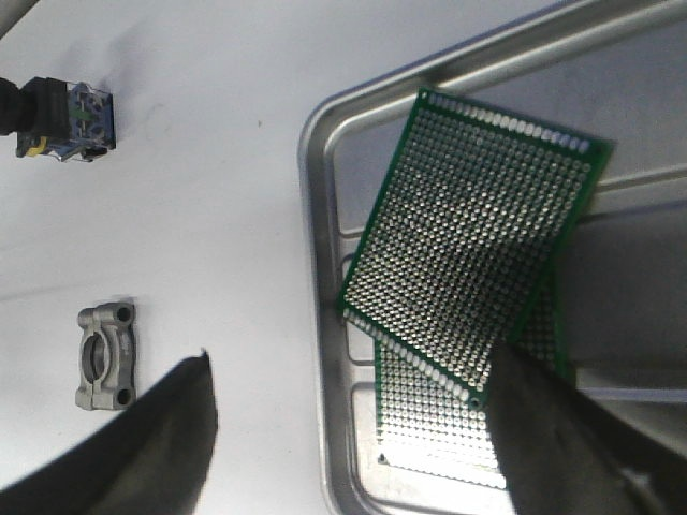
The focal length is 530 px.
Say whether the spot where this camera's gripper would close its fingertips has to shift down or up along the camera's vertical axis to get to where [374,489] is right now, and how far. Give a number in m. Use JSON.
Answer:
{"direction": "down", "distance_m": 0.049}

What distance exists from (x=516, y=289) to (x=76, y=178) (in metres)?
0.274

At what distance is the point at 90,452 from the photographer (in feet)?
0.255

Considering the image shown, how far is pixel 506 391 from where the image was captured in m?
0.103

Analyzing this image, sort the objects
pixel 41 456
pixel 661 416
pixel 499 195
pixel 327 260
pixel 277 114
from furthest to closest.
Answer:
1. pixel 41 456
2. pixel 277 114
3. pixel 327 260
4. pixel 499 195
5. pixel 661 416

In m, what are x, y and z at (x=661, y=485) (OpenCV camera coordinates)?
(0.039, 0.029, 0.065)

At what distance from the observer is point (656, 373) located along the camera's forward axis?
0.418 feet

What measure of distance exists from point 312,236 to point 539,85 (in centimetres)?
8.7

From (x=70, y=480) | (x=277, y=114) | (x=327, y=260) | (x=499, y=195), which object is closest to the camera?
(x=70, y=480)

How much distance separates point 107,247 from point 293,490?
170mm

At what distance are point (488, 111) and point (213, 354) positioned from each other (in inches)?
6.05

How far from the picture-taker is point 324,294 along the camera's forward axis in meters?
0.188

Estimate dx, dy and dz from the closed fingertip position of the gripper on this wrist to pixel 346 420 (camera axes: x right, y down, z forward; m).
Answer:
(-0.001, 0.028, 0.066)

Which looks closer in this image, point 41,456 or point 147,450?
point 147,450

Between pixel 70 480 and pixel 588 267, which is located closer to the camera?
pixel 70 480

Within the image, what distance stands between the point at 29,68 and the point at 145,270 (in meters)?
0.205

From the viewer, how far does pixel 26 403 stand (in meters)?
0.345

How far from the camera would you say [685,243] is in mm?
125

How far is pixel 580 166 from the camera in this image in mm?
139

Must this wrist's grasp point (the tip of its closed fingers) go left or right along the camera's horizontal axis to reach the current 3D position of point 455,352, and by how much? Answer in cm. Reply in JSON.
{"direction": "right", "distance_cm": 3.2}

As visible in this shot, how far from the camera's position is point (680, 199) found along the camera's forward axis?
0.414 feet

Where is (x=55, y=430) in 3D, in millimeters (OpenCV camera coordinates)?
(-171, 111, 319)

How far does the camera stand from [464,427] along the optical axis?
0.514ft

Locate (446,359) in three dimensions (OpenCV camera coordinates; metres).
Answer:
(0.032, 0.035, 0.160)

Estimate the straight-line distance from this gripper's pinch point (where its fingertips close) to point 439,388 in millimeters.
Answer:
55

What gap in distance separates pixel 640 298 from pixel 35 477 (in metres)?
0.130

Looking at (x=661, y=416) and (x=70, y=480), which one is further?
(x=661, y=416)
